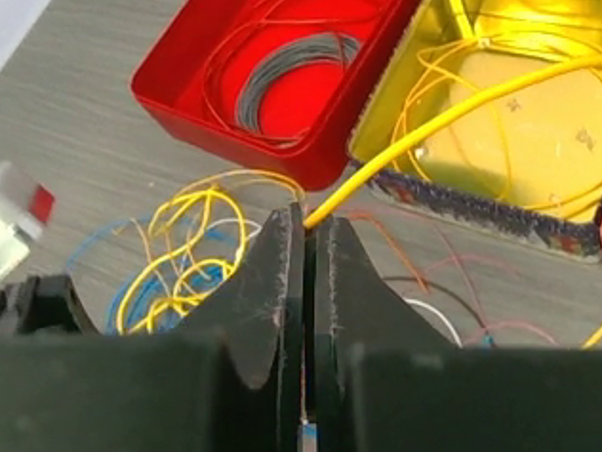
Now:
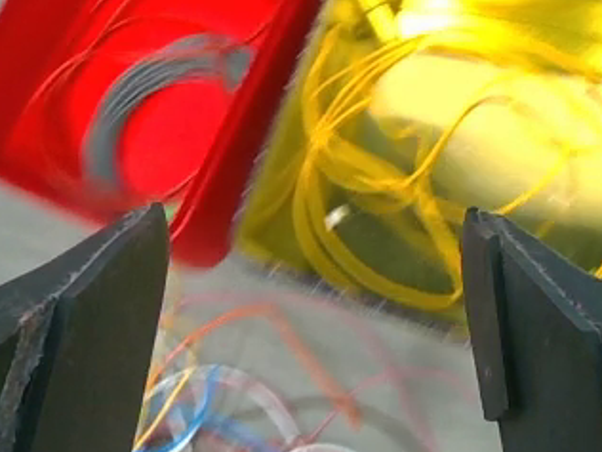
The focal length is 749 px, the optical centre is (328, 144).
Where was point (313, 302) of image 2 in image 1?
[400, 210]
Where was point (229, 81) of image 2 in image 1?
[345, 62]
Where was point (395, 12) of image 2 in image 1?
[474, 17]
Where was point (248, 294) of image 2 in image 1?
[351, 206]
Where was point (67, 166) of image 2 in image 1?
[223, 117]
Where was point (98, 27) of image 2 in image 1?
[249, 27]
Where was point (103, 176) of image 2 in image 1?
[248, 125]
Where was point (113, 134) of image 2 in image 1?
[257, 98]
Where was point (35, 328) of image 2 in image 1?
on the gripper
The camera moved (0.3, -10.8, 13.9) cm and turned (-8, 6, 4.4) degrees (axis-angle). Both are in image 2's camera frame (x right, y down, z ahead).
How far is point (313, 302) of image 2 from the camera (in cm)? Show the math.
In image 1: (400, 210)
Lens distortion: small
Corrected for the turn = (400, 210) rotated by (8, -6, -4.4) degrees = (322, 102)
Shift in y = 102 - 302 = -200 px
Pixels from centre = 102 - 144 = -42 px
Depth = (focal length · move down - pixels from centre · move ahead) / shift = (749 · (-10.8) - (-42) · 13.9) / (-200) = (-8089.2 - (-583.8)) / (-200) = -7505.4 / (-200) = 37.5 cm
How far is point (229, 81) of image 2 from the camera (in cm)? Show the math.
In image 1: (345, 62)
Lens distortion: small
Corrected for the turn = (345, 62) rotated by (8, -6, -4.4) degrees = (255, -45)
Shift in y = -45 - 81 = -126 px
Pixels from centre = -45 - 144 = -189 px
Depth = (focal length · move down - pixels from centre · move ahead) / shift = (749 · (-10.8) - (-189) · 13.9) / (-126) = (-8089.2 - (-2627.1)) / (-126) = -5462.1 / (-126) = 43.4 cm
